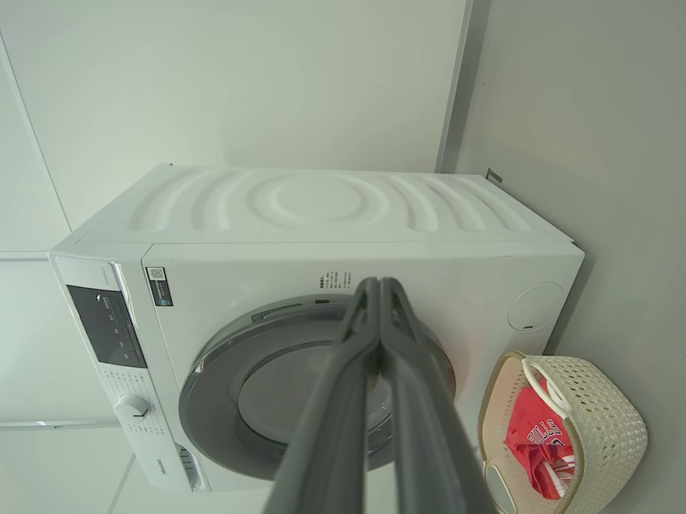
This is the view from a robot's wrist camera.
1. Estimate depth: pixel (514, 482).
52.6 cm
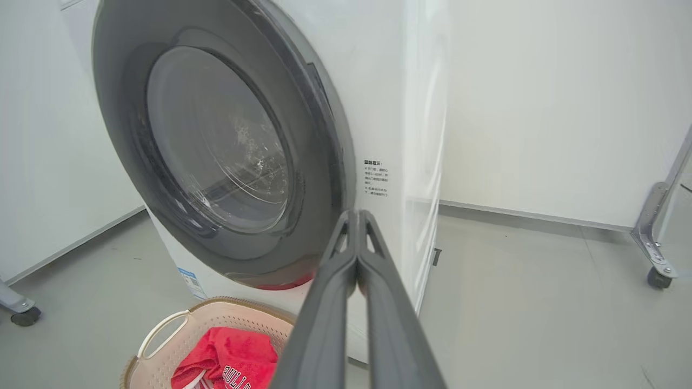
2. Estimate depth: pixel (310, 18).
25.3 cm
